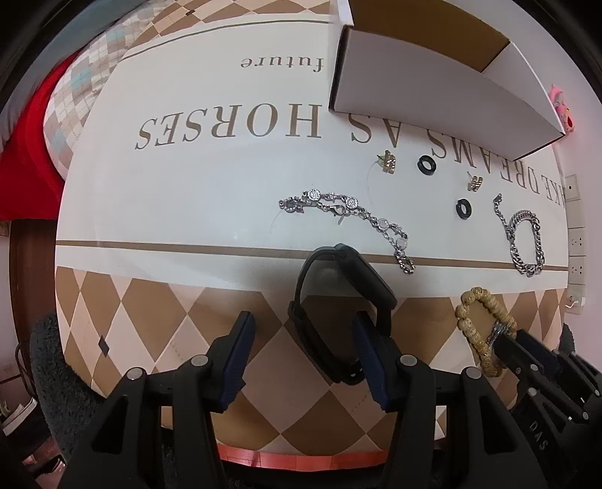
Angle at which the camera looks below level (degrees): 86
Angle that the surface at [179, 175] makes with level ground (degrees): 0
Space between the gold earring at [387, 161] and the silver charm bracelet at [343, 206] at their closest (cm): 2.7
